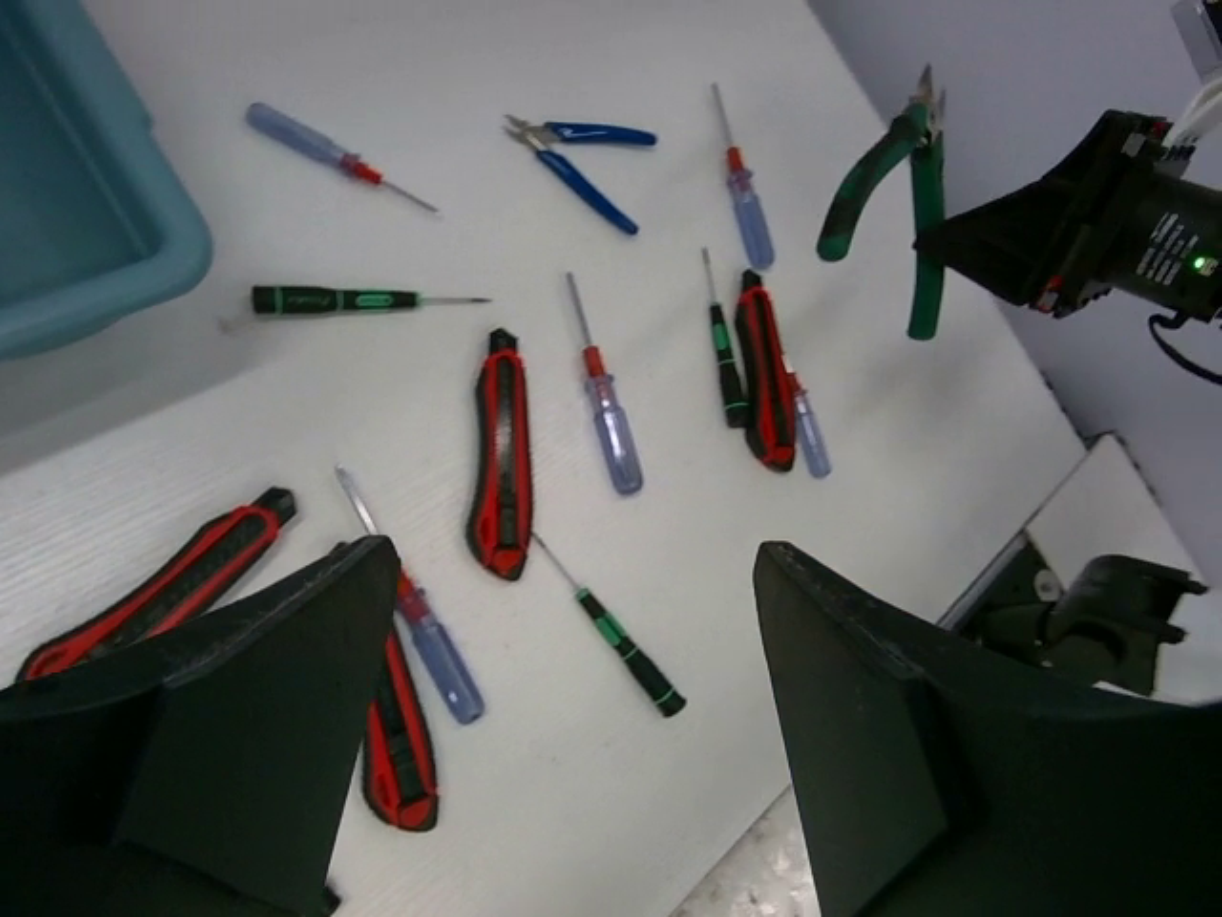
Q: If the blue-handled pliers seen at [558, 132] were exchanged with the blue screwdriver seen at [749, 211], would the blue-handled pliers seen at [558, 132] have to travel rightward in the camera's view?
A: yes
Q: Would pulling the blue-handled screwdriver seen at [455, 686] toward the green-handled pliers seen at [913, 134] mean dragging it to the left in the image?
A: no
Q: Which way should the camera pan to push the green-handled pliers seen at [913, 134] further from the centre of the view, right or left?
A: left
